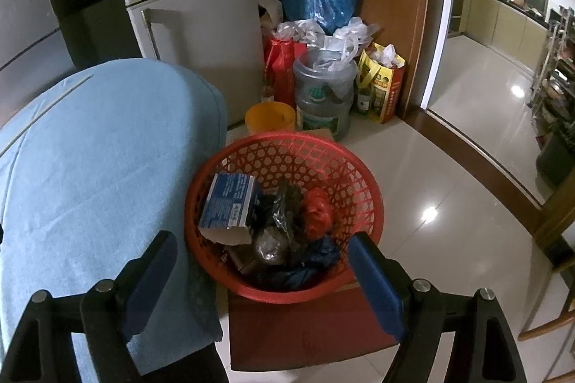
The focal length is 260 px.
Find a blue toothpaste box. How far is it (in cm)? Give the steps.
Position in the image: (234, 195)
Edges: (222, 244), (238, 173)
Size in pixels = √((238 - 222)² + (244 - 173)²) = 73 px
Real size ≈ 9.8 cm
Depth = focal length × real size / size in pixels = 260 × 9.8 / 73 = 34.9 cm
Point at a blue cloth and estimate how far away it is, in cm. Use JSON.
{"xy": [80, 195], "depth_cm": 26.9}
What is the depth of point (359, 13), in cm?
108.2
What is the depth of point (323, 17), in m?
1.10
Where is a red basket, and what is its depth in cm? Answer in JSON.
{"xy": [312, 161], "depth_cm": 38.6}
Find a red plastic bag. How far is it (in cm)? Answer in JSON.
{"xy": [316, 204], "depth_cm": 32.3}
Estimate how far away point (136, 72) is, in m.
0.51
